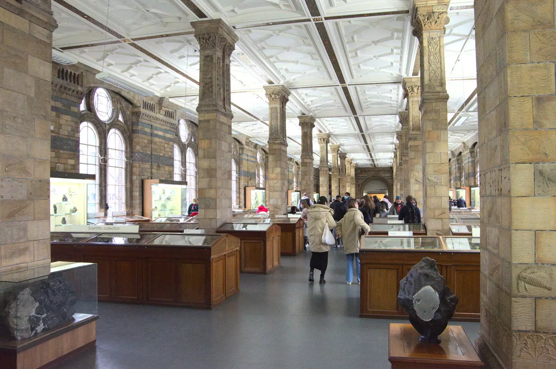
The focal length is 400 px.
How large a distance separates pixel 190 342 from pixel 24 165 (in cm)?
272

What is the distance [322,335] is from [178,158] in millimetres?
16187

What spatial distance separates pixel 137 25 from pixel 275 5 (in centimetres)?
364

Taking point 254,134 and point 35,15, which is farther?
point 254,134

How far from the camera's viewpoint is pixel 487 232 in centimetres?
289

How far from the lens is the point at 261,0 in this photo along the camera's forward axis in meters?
9.14

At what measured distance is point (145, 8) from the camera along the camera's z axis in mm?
9242

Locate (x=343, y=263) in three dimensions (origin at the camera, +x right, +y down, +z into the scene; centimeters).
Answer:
(166, 199, 1015)

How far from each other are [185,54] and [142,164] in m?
6.10

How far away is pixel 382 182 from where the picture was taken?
54.5 metres

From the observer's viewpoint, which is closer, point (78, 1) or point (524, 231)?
point (524, 231)

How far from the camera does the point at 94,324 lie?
15.4ft

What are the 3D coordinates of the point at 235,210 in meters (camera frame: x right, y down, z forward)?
(-2.16, 1.34, 20.56)

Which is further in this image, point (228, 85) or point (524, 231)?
point (228, 85)

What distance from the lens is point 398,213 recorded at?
14.7 metres

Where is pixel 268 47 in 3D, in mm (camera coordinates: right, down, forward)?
(-278, -3969, 11680)

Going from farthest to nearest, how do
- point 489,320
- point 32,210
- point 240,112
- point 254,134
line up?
point 254,134, point 240,112, point 32,210, point 489,320

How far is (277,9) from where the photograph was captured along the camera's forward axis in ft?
31.0

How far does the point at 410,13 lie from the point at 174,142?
1290 centimetres

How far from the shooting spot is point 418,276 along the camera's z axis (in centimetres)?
294

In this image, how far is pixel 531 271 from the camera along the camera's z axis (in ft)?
7.68

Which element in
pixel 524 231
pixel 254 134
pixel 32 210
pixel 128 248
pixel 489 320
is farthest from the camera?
pixel 254 134

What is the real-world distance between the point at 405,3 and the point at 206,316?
7959mm
